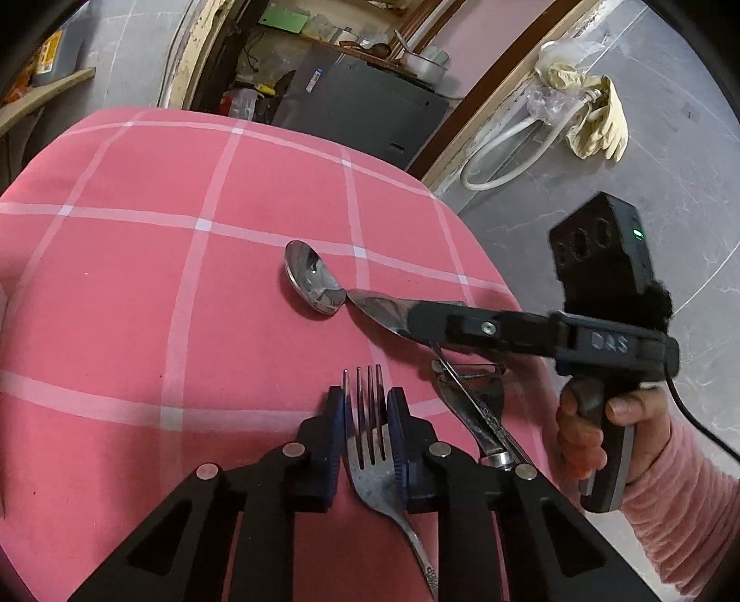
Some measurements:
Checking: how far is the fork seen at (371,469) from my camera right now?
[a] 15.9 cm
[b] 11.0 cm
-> b
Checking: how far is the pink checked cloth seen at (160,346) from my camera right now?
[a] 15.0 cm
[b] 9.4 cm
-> b
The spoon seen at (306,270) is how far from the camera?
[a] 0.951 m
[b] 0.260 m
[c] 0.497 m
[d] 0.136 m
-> d
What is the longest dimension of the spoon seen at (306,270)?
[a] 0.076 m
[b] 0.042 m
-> b
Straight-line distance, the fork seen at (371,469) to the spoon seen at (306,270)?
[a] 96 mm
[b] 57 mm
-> a
